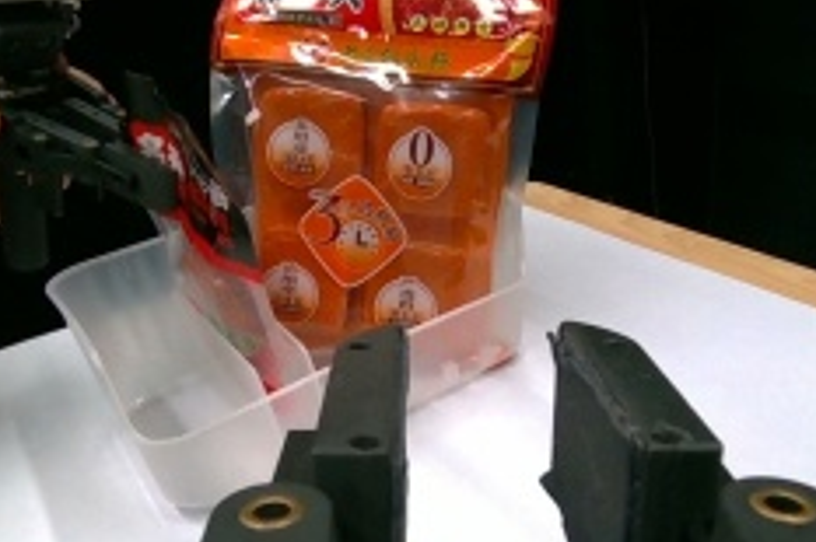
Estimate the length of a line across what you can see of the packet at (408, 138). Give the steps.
Real size ≈ 17.6 cm
Opposite edges: (215, 138), (530, 138)
Apparent size = 530 − 215 = 315 px
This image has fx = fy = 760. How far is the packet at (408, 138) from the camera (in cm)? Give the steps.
Distance = focal length × real size ÷ apparent size = 760 × 17.6 ÷ 315 = 42.5 cm
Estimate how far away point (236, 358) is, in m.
0.394
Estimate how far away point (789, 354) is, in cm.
41.0
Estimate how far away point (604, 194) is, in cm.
163.9
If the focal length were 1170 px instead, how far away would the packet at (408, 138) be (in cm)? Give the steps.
Distance = focal length × real size ÷ apparent size = 1170 × 17.6 ÷ 315 = 65.4 cm
